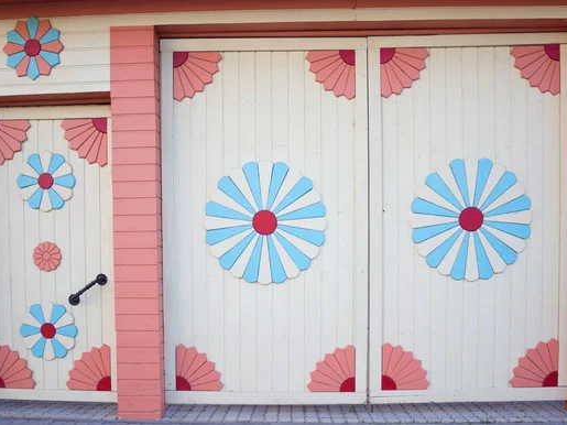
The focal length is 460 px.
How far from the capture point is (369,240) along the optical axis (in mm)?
3573

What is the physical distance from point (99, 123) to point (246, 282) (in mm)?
1728

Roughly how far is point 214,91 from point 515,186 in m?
2.46

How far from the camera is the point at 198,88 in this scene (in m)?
3.57

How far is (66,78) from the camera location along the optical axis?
11.3ft

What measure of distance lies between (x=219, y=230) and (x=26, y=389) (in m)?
2.07

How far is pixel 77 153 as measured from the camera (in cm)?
364

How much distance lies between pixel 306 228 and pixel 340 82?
46.0 inches

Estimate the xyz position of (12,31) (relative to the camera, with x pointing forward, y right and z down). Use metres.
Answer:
(3.47, -2.08, -1.39)

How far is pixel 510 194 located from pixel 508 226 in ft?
0.81

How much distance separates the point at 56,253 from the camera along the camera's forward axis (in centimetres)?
365

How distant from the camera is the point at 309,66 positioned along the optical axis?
3576 mm

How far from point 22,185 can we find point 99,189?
0.63 m

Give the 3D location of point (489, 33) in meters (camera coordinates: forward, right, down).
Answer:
(3.59, 1.60, -1.39)

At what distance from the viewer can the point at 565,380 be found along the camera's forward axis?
3620mm

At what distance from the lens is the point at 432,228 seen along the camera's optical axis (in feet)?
11.7

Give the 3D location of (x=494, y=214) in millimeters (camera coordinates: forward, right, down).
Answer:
(3586, 1638, 13)

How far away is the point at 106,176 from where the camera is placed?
11.9 feet
